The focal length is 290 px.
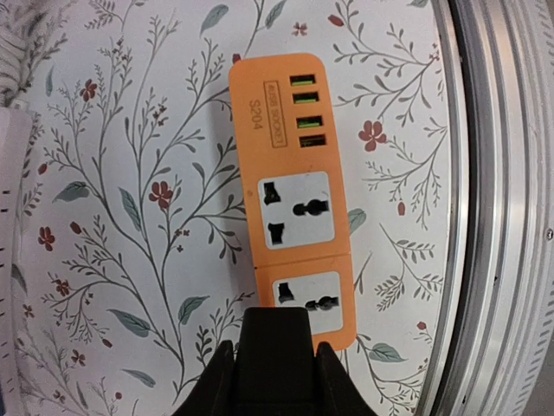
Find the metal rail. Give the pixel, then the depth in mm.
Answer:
(498,208), 179 mm

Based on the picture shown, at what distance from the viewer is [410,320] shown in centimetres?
18.0

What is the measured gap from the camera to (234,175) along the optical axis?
167mm

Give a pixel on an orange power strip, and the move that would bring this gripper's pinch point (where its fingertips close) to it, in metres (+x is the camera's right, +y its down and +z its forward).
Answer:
(293, 156), offset (0.008, -0.075, 0.045)

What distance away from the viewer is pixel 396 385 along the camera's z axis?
0.183 m

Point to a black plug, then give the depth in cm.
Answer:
(273, 356), 8.2 cm

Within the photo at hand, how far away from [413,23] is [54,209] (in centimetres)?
28.0

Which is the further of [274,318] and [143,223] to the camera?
[143,223]

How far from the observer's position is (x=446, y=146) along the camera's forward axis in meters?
0.174

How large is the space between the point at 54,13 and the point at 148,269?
0.685 feet

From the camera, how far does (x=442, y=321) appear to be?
0.618 ft

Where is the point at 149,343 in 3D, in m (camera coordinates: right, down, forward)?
(-0.084, 0.094, 0.171)

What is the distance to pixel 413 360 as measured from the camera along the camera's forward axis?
0.599ft

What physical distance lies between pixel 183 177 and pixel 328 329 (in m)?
0.117

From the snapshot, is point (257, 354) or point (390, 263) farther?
point (390, 263)

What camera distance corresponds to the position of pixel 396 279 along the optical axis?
0.581ft

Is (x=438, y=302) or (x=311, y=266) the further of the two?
(x=438, y=302)

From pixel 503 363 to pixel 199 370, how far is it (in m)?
0.267

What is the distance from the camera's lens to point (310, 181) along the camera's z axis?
0.139m

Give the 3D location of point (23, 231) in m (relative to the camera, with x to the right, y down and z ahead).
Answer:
(-0.182, 0.021, 0.161)
